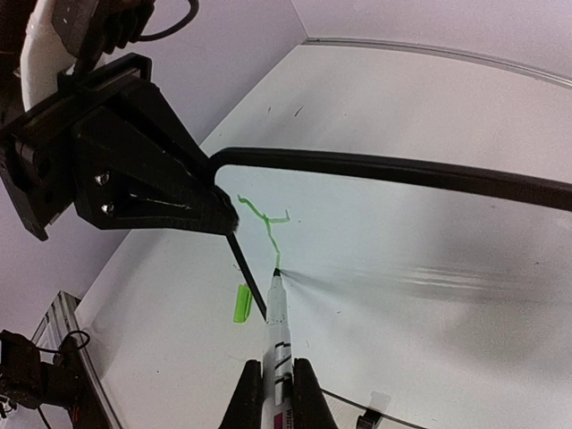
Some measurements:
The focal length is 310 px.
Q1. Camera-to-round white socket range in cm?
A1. Round white socket not found.

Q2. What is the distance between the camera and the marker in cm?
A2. 10.5

